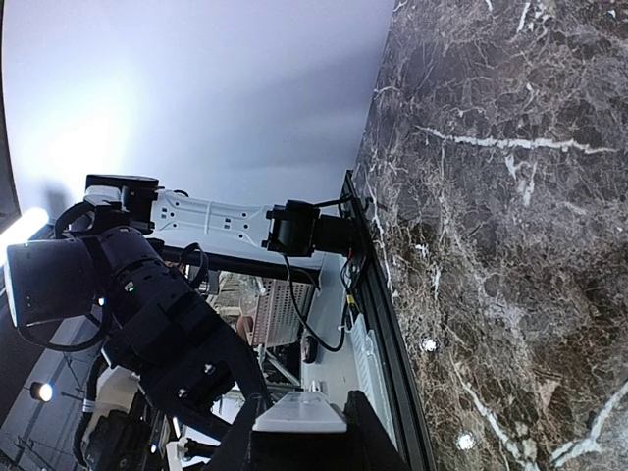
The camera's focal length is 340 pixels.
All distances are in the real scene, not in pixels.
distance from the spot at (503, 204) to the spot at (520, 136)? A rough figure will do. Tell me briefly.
Estimated: 5 cm.
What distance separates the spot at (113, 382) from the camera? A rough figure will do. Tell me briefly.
Depth: 18 cm.
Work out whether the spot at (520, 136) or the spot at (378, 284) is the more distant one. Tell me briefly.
The spot at (378, 284) is more distant.
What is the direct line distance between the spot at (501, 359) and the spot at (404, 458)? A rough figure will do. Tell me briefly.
It comes to 16 cm.
